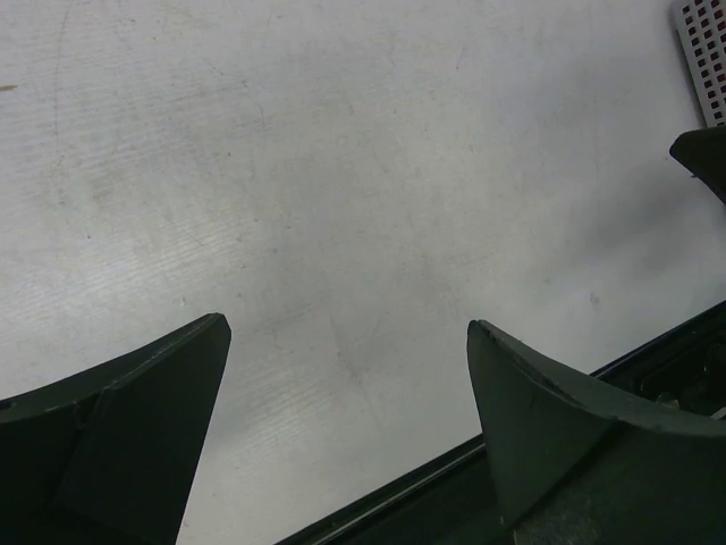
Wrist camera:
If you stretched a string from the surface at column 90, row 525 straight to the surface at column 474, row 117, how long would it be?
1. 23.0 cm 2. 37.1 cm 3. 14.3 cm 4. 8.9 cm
2
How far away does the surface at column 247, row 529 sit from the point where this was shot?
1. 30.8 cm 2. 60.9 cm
1
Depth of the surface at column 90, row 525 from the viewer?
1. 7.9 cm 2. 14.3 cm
1
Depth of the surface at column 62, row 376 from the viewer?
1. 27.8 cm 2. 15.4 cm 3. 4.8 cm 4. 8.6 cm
1
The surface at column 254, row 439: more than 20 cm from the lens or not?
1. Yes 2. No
1
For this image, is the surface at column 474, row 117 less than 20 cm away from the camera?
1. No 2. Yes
1
